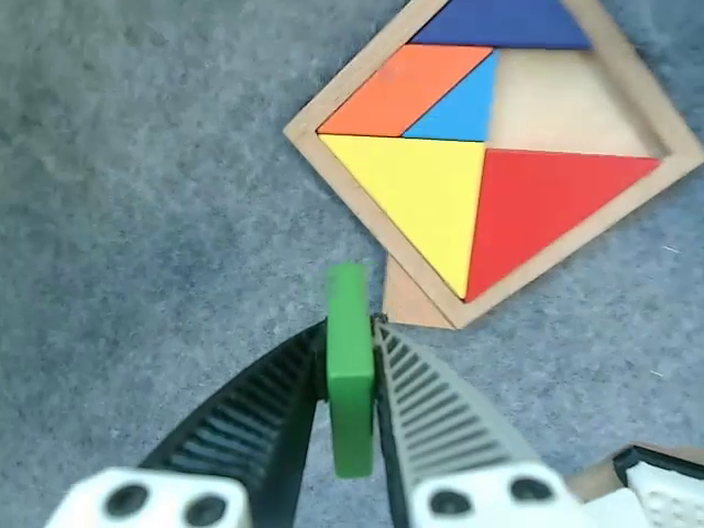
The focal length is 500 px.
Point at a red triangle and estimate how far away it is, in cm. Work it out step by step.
Pixel: (539, 195)
Endpoints: (505, 151), (564, 232)
Size in the image = sqrt((564 - 505)^2 + (232 - 151)^2) = 100 px
Physical size ≈ 4.2 cm
Depth = focal length * physical size / size in the image = 500 * 4.2 / 100 = 21.0 cm
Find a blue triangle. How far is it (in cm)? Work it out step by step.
Pixel: (460, 116)
Endpoints: (449, 91), (488, 134)
Size in the image = sqrt((488 - 449)^2 + (134 - 91)^2) = 58 px
Physical size ≈ 2.3 cm
Depth = focal length * physical size / size in the image = 500 * 2.3 / 58 = 19.8 cm
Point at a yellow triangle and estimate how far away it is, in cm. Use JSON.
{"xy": [424, 180], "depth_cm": 20.7}
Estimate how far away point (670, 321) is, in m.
0.22
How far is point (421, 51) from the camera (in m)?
0.19
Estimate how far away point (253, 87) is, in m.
0.21
